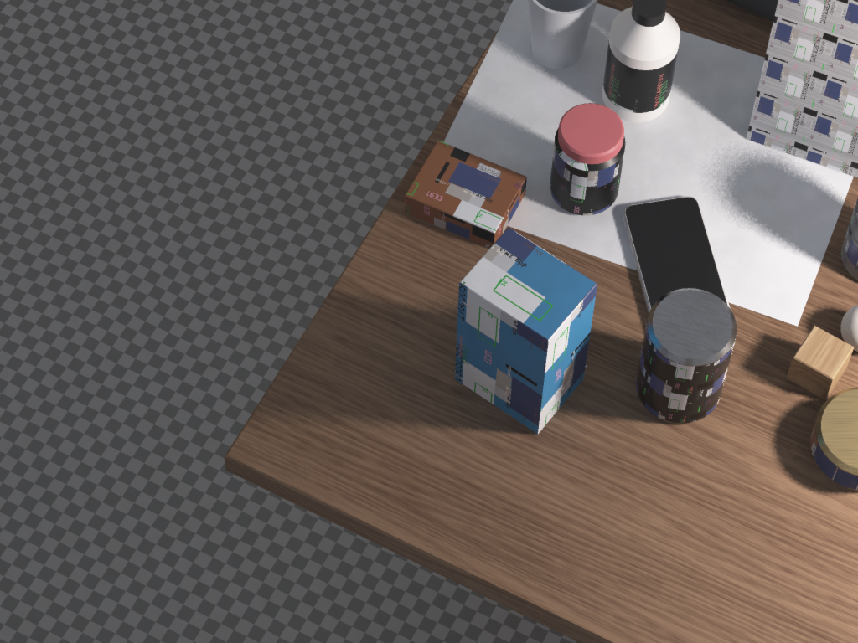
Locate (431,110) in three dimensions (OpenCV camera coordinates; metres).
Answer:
(0.004, -0.272, 2.939)

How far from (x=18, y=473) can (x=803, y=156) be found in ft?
3.497

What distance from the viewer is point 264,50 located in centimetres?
298.4

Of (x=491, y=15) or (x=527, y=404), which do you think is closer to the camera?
(x=527, y=404)

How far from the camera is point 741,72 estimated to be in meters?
2.136

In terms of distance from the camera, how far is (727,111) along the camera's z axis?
2113 mm

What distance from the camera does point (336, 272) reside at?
9.233 ft

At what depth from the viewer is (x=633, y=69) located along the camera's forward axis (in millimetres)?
2037

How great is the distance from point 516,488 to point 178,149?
44.25 inches

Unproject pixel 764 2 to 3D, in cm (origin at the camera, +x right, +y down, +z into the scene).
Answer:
(31.7, -30.1, 214.8)

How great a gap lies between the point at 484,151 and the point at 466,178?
0.060 metres

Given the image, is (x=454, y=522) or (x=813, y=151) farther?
(x=813, y=151)

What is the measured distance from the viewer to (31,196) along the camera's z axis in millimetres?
2866

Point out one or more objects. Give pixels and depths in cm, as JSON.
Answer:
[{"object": "bottle", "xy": [641, 61], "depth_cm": 202.5}]

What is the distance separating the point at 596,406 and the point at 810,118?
33.2 cm

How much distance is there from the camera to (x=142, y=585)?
2.600m

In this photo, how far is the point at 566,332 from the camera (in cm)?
183.4

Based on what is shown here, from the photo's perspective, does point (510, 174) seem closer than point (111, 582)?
Yes
